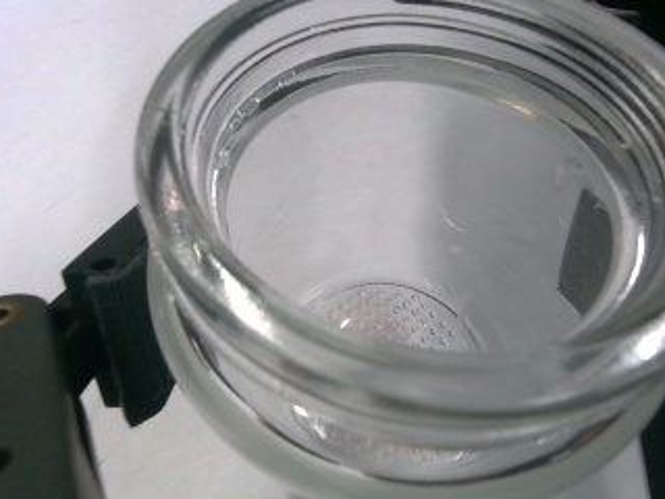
Prompt: Depth of point (129,358) from the viewer?
Response: 8.1 cm

Prompt: How much more remote from the camera is point (100,19) than point (111,292)?
Response: 20.4 cm

Prompt: Point (129,159) is how far from the camera?
Response: 22.8 cm

Prompt: Where along the depth axis is point (190,427), counting from the camera?
Response: 16.6 cm

